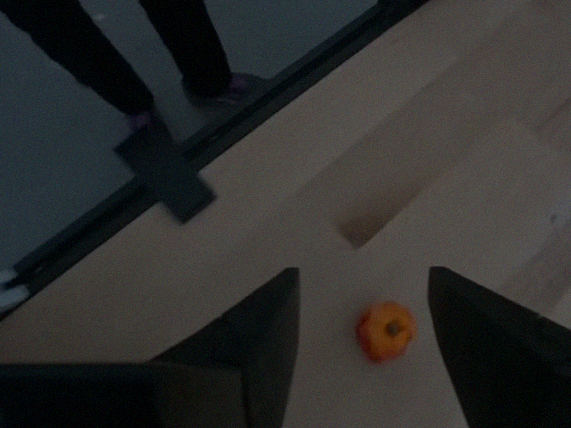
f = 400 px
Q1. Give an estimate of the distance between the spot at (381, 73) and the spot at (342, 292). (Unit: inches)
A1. 5.4 inches or so.

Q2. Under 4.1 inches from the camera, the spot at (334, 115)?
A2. no

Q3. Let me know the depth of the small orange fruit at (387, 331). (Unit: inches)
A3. 7.1 inches or so.

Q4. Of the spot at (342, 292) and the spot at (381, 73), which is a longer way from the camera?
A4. The spot at (381, 73) is more distant.

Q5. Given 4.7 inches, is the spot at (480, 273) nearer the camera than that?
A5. no

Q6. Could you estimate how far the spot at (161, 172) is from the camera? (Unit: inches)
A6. 8.8 inches from the camera.

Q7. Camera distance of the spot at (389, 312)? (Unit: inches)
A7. The depth is 7.2 inches.

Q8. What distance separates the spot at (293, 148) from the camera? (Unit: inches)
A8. Close to 9.1 inches.

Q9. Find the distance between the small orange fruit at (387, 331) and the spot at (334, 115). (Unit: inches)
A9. Best guess: 5.1 inches.

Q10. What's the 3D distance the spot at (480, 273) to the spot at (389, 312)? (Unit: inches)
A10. 2.5 inches or so.

